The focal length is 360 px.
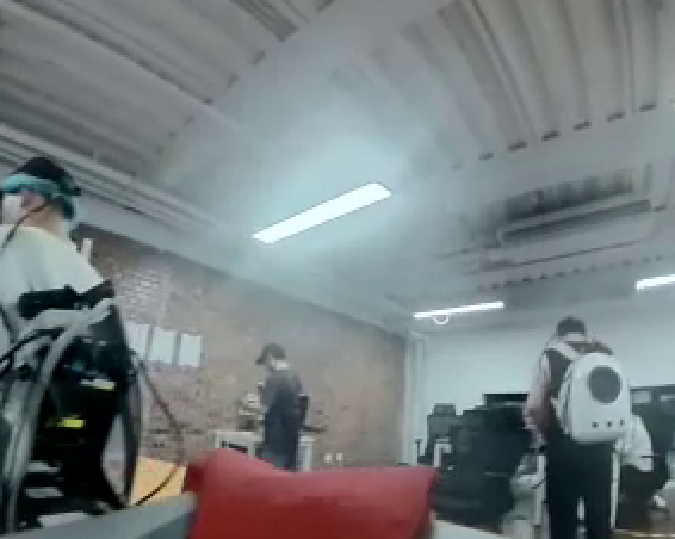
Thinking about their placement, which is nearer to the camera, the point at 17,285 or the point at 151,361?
the point at 17,285

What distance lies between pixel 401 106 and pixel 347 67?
1.490 ft

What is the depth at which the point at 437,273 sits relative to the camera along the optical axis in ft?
14.04

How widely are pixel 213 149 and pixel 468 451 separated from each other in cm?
299.7

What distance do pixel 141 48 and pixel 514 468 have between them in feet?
11.57

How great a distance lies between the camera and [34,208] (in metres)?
0.61

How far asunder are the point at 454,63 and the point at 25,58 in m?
2.47

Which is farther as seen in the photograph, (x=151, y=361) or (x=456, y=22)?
(x=151, y=361)

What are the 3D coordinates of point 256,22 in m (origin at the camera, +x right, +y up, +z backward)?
(-0.353, 1.255, -1.622)

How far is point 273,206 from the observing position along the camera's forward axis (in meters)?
3.29

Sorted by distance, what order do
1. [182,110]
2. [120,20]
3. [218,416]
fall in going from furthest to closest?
[218,416], [182,110], [120,20]

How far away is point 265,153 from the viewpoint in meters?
2.62

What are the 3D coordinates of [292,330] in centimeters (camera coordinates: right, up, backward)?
(-51.5, -70.5, -412.1)

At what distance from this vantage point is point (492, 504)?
7.158 feet

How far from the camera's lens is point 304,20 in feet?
5.37

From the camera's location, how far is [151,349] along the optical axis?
8.868ft

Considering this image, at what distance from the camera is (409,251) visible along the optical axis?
4203mm

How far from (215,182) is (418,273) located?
260.6 centimetres

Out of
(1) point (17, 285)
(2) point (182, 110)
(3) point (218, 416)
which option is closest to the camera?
(1) point (17, 285)

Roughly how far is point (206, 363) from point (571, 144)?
3.44 metres

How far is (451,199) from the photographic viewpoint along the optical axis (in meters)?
2.85

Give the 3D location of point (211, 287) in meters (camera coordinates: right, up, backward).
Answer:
(-1.220, -0.163, -3.342)

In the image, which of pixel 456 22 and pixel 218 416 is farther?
pixel 218 416
